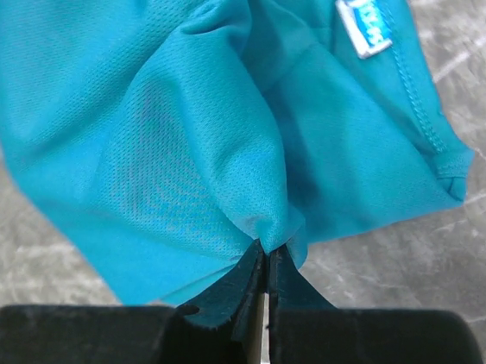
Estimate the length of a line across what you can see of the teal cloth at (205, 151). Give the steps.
Physical size: about 25.6 cm
Opposite edges: (3, 151), (471, 151)
Apparent size = 471 - 3 = 468 px
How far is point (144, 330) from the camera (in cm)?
3.3
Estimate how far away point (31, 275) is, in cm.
25.7
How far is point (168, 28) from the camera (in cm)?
14.8
